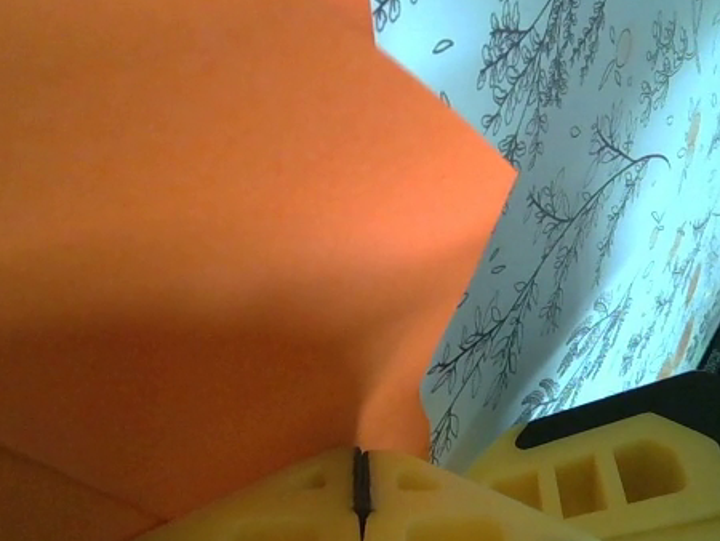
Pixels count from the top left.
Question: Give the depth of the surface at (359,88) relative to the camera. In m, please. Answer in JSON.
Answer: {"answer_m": 0.070}

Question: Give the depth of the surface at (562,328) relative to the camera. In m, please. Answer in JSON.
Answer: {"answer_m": 0.163}

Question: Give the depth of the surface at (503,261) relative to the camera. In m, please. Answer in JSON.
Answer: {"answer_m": 0.123}

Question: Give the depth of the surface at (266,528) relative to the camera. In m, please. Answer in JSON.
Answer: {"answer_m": 0.071}

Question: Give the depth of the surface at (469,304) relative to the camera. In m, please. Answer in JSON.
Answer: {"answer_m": 0.117}

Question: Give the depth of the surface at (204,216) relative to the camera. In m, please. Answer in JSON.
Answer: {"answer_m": 0.060}

